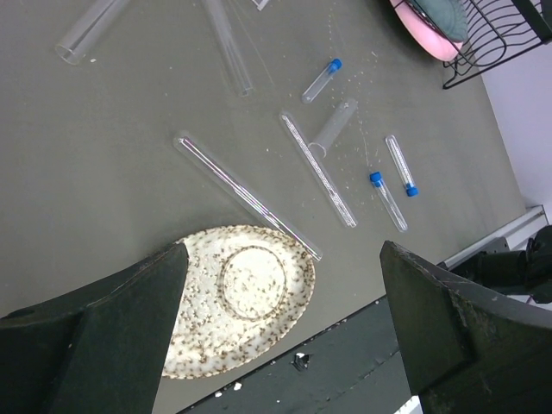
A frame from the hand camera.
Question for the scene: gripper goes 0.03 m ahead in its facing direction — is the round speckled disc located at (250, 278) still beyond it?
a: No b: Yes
b
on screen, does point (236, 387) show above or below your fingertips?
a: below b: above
a
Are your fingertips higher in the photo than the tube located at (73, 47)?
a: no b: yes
a
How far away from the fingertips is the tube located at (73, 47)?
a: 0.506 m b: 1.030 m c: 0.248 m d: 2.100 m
c
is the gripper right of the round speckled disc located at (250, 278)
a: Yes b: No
a
